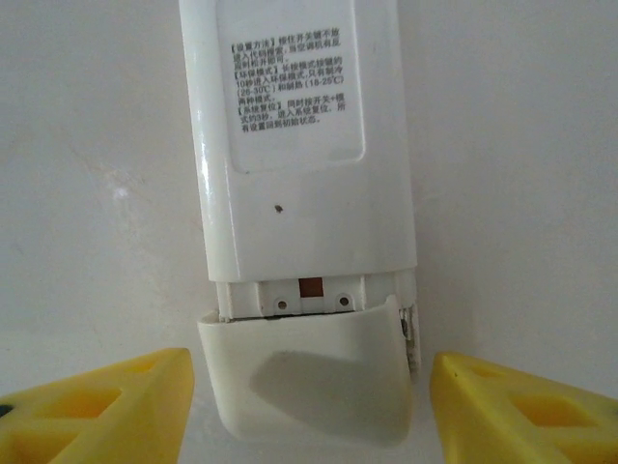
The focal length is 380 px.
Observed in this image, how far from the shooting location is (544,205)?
0.099 meters

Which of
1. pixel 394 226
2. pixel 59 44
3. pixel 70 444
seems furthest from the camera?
pixel 59 44

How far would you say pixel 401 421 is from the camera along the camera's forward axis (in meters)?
0.090

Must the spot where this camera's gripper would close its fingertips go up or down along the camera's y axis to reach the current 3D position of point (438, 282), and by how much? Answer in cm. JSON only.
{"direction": "up", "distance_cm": 2.0}

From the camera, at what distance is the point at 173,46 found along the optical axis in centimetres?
10.5

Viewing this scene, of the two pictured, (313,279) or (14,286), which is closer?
(313,279)

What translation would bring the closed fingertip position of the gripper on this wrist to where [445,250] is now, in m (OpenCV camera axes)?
(0.036, -0.029, 0.009)

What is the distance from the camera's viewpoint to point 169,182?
0.109 m

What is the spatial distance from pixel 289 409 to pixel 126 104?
9.4 centimetres

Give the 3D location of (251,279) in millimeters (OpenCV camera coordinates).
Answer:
(-14, 12, 92)

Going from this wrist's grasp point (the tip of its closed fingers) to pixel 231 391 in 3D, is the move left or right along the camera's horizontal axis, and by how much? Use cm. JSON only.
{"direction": "left", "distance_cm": 2.0}

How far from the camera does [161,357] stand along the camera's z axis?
0.273ft

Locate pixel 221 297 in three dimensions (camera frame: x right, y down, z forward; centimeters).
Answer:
(-2.1, 1.6, 9.5)

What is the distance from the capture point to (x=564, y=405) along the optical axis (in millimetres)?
68

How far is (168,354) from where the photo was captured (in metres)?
0.085

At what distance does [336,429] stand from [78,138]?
107 mm

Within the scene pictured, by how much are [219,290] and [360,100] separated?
5.7 centimetres

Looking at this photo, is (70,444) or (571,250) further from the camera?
(571,250)

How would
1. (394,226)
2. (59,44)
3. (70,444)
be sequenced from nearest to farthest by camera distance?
1. (70,444)
2. (394,226)
3. (59,44)

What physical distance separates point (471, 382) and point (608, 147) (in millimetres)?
72

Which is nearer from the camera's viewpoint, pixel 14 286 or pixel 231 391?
pixel 231 391

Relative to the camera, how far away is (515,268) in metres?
0.101

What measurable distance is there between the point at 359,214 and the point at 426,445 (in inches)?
2.84

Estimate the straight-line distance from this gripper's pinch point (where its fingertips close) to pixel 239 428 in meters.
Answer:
0.024

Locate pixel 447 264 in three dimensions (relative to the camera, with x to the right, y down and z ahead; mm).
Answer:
(38, 9, 103)

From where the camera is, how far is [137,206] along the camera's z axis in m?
0.110

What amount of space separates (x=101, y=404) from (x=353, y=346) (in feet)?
0.173
